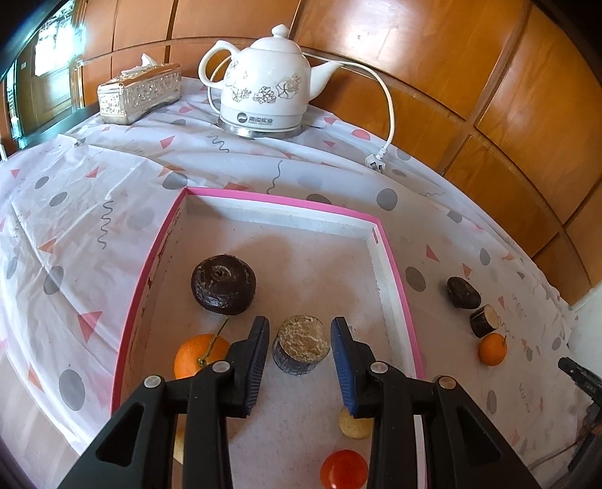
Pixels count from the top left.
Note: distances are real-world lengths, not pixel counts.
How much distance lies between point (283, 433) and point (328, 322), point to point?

About 8.8 centimetres.

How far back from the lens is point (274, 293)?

About 17.3 centimetres.

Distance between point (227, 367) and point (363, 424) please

About 9.5 centimetres.

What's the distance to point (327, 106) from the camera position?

About 39.0 centimetres.

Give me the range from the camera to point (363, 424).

About 11.0 centimetres.

